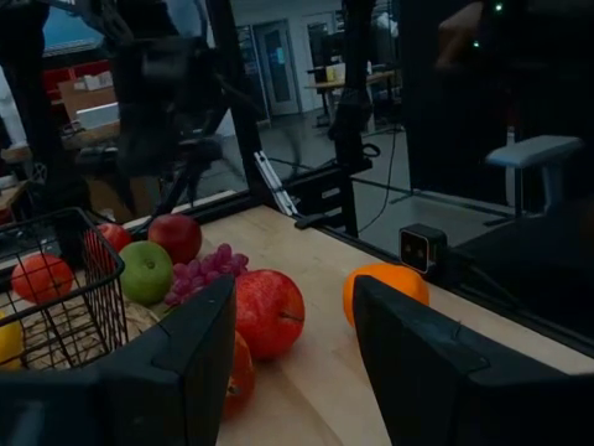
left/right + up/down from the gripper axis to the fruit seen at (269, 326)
left 0.3 inches / down 5.8 inches

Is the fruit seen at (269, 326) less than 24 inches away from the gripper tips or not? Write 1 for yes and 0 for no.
1

